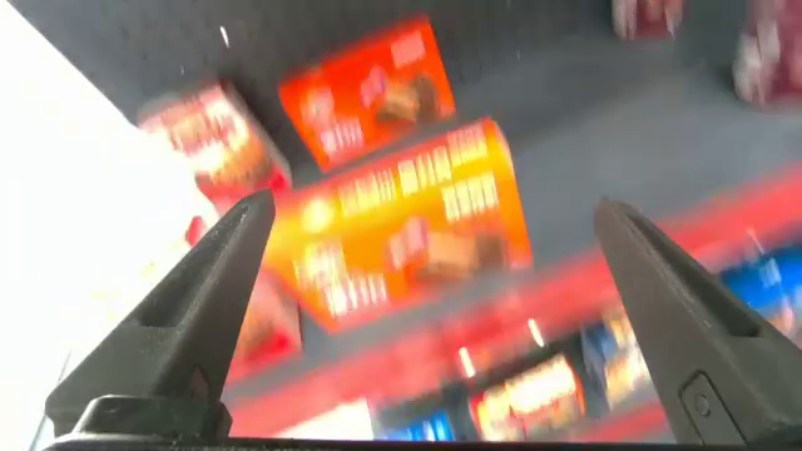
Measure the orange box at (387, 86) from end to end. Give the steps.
True size ≈ 16.1 cm
Endpoints: (296, 128), (441, 62)
Apparent size = sqrt((441 - 296)^2 + (128 - 62)^2) = 159 px
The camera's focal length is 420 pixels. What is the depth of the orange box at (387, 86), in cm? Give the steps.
Depth = focal length * true size / apparent size = 420 * 16.1 / 159 = 42.5 cm
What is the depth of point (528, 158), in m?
0.36
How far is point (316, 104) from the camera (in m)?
0.42
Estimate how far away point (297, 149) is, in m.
0.46
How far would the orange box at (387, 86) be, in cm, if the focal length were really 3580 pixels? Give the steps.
Depth = focal length * true size / apparent size = 3580 * 16.1 / 159 = 362.5 cm
